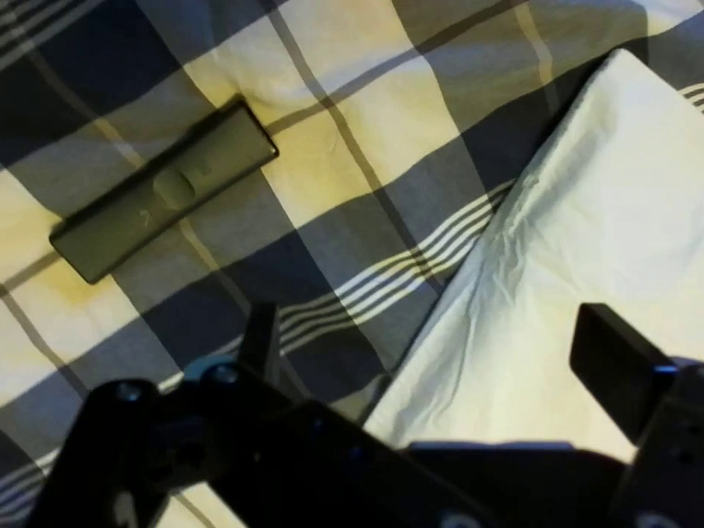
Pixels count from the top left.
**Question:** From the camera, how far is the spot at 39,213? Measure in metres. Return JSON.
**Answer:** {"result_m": 0.406}

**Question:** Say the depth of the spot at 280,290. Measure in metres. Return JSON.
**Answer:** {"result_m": 0.453}

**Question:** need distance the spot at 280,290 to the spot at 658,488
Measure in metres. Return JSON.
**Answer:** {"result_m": 0.389}

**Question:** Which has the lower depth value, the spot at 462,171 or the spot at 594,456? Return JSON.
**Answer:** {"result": "spot at 594,456"}

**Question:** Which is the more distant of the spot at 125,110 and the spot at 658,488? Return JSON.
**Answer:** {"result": "spot at 125,110"}

